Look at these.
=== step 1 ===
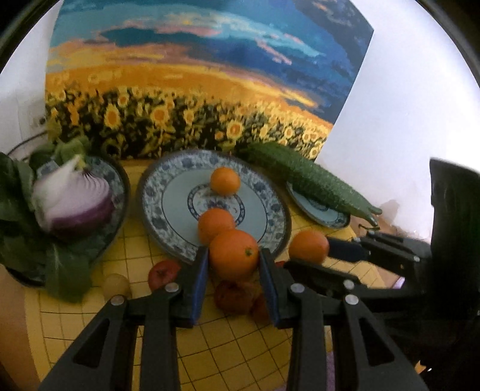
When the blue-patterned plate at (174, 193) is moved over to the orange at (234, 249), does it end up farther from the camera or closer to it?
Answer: closer
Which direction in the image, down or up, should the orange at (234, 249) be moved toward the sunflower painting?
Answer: up
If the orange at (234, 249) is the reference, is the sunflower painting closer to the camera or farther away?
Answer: farther
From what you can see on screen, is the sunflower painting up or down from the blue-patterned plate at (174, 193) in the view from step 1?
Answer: up
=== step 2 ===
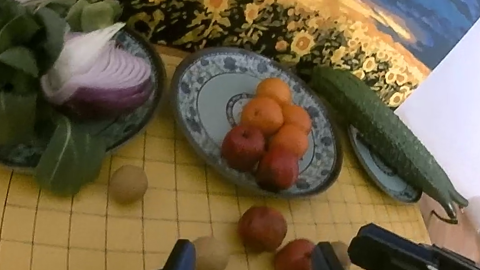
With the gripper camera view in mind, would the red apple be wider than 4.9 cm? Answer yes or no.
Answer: No
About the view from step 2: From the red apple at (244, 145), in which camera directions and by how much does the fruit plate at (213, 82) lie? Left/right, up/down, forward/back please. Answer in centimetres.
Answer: left: 3.1, up: 6.7, forward: 5.9
